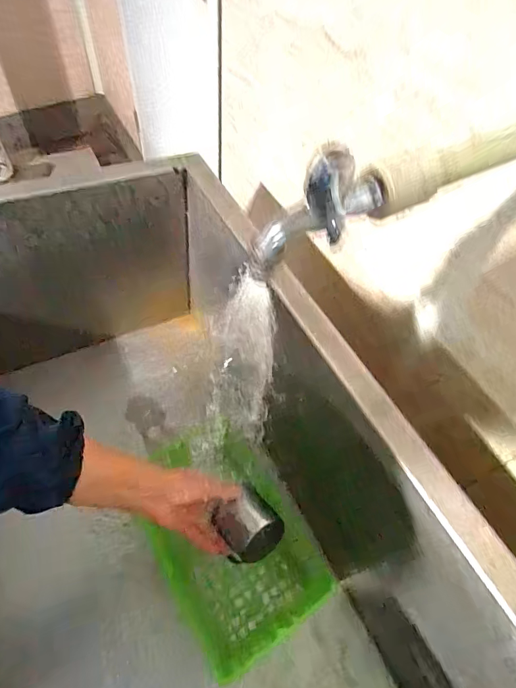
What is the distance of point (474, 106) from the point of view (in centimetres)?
48.8

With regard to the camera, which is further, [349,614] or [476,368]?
[349,614]

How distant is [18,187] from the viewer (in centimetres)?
61.4

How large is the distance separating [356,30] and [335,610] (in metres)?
0.897

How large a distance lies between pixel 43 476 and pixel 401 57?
649mm

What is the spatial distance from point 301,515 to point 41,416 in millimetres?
488

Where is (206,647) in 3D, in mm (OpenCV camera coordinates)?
(-82, 484, 644)

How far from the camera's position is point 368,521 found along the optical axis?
66.7 cm

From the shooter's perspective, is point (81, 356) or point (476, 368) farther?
point (81, 356)

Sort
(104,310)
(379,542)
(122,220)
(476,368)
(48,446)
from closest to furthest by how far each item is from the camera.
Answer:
(48,446), (476,368), (379,542), (122,220), (104,310)

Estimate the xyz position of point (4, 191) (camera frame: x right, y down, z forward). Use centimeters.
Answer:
(-38.1, -23.0, 60.7)

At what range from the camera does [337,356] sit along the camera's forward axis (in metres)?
0.508

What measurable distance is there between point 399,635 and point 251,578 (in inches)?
9.70

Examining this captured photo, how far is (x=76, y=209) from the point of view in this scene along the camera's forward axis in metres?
0.673

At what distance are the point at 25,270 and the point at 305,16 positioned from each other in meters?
0.641

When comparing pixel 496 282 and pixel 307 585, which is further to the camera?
pixel 307 585

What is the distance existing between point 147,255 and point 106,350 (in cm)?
24.1

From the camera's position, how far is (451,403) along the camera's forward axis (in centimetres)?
66.9

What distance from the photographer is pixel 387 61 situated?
54.3 centimetres

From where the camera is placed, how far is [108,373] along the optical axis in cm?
87.3

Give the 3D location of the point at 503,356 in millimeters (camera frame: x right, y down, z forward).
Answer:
(325, 17, 534)

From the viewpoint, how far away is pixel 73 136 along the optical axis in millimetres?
2105

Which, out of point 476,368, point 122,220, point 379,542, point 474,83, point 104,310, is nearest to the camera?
point 474,83
